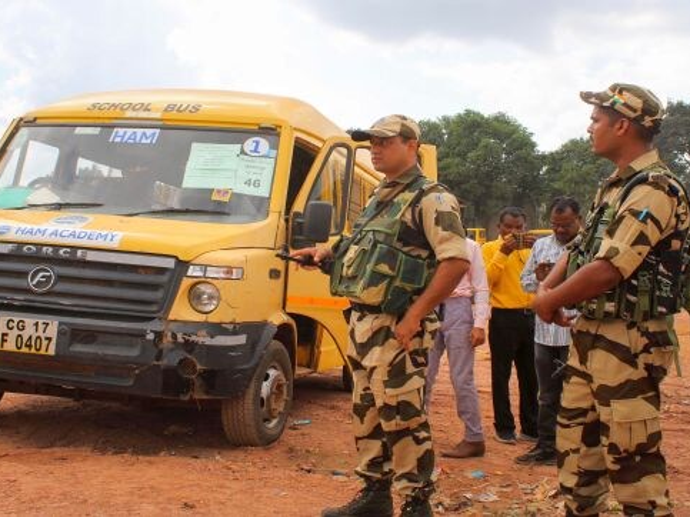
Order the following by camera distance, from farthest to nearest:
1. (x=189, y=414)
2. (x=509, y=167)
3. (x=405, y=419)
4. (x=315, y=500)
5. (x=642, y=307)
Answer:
(x=509, y=167) > (x=189, y=414) > (x=315, y=500) > (x=405, y=419) > (x=642, y=307)

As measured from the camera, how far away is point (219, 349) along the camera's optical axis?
15.7 ft

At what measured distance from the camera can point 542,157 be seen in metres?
50.4

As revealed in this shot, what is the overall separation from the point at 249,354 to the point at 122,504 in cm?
126

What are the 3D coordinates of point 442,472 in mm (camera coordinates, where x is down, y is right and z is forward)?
(1370, 623, 5200)

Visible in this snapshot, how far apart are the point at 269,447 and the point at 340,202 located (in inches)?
81.1

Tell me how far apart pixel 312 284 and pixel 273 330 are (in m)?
0.84

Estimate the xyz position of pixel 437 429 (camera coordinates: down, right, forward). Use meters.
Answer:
(1.40, 0.76, 6.66)

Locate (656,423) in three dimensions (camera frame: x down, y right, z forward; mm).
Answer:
(619, 1169, 3053)

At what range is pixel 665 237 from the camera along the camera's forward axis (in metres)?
3.07

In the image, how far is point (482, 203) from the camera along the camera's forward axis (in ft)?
156

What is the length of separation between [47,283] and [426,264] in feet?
7.86

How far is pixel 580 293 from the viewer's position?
3.01 m

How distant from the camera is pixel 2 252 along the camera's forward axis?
4.88 meters

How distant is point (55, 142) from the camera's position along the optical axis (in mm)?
5774

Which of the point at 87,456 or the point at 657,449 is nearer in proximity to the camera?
the point at 657,449

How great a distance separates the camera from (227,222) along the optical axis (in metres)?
5.21

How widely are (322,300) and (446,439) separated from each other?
4.75ft

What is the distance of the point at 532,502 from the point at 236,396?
187 cm

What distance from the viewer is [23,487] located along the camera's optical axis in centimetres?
422

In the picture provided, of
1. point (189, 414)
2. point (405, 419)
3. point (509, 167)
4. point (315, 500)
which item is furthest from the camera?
point (509, 167)

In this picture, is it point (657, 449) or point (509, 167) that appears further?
point (509, 167)

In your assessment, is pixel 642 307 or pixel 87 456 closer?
pixel 642 307
